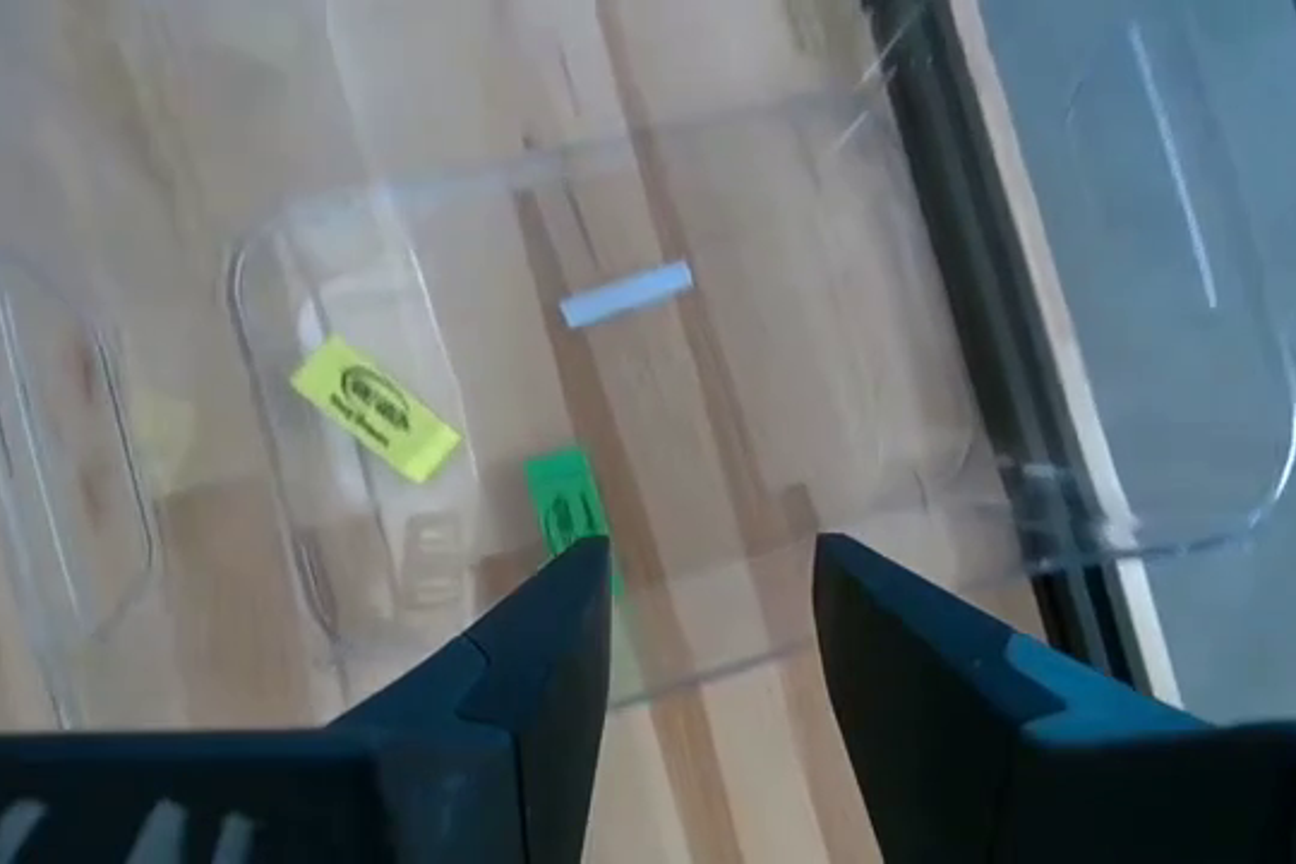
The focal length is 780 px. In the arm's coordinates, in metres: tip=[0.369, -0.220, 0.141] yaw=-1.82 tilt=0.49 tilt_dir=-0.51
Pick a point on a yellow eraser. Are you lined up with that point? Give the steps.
Yellow eraser: pixel (378, 402)
Where the gripper would land: (620, 541)
Offset right in the image ~ -0.076 m
Offset up in the image ~ 0.043 m
Image right, in the arm's axes = (cos(yaw), sin(yaw)) = (cos(-1.82), sin(-1.82)) = (-0.247, -0.969)
Image up, in the arm's axes = (-sin(yaw), cos(yaw)) = (0.969, -0.247)
Move = offset right * image right + offset up * image up = -0.076 * (-0.247, -0.969) + 0.043 * (0.969, -0.247) = (0.060, 0.063) m
Target = tip + move = (0.369, -0.220) + (0.060, 0.063) = (0.429, -0.157) m
Length of the move = sqrt(0.060**2 + 0.063**2) = 0.087 m
Lined up (within 0.02 m)? 0.087 >= 0.02, so no
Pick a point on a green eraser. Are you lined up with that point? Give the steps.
Green eraser: pixel (565, 507)
Where the gripper would land: (620, 541)
Offset right in the image ~ -0.018 m
Offset up in the image ~ 0.011 m
Image right, in the arm's axes = (cos(yaw), sin(yaw)) = (cos(-1.82), sin(-1.82)) = (-0.247, -0.969)
Image up, in the arm's axes = (-sin(yaw), cos(yaw)) = (0.969, -0.247)
Move = offset right * image right + offset up * image up = -0.018 * (-0.247, -0.969) + 0.011 * (0.969, -0.247) = (0.015, 0.015) m
Target = tip + move = (0.369, -0.220) + (0.015, 0.015) = (0.384, -0.205) m
Length of the move = sqrt(0.015**2 + 0.015**2) = 0.021 m
Lined up (within 0.02 m)? 0.021 >= 0.02, so no
